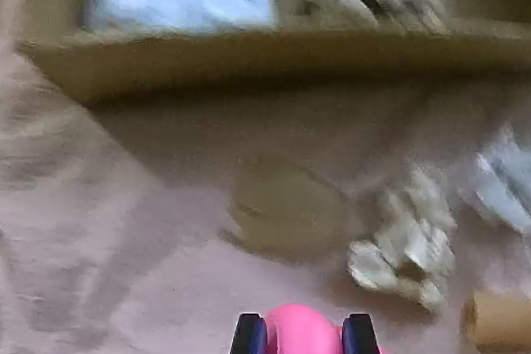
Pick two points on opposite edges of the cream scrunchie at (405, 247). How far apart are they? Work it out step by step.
Actual size ≈ 5.4 cm
Edge pixels: (390, 294), (433, 169)
Apparent size = √((433 - 390)² + (294 - 169)²) = 132 px
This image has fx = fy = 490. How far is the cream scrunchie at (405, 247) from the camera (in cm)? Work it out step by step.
Distance = focal length · actual size / apparent size = 490 · 5.4 / 132 = 20.0 cm
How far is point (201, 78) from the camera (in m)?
0.198
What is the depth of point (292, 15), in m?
0.241
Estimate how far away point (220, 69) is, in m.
0.189
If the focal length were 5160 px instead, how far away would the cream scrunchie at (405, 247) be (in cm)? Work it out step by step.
Distance = focal length · actual size / apparent size = 5160 · 5.4 / 132 = 211.1 cm
